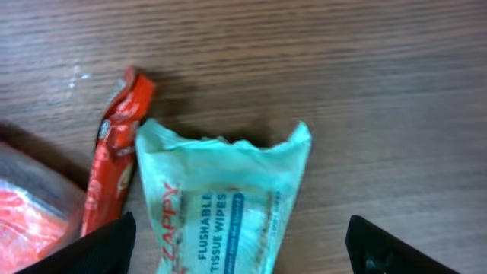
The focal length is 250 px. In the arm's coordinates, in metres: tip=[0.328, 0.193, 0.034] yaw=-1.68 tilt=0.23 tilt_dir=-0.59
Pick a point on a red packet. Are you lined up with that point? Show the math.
Red packet: pixel (112, 166)
Where the gripper would land: (238, 214)
Offset right in the image: about -0.054 m
Offset up in the image: about 0.018 m
Image right, in the arm's axes = (cos(yaw), sin(yaw)) = (cos(-1.68), sin(-1.68)) = (-0.109, -0.994)
Image up, in the arm's axes = (-sin(yaw), cos(yaw)) = (0.994, -0.109)
Move = offset right * image right + offset up * image up = -0.054 * (-0.109, -0.994) + 0.018 * (0.994, -0.109) = (0.024, 0.052) m
New position = tip + move = (0.328, 0.193) + (0.024, 0.052) = (0.352, 0.245) m
Distance to move = sqrt(0.024^2 + 0.052^2) = 0.057 m
Lined up (within 0.02 m)? 0.057 >= 0.02, so no
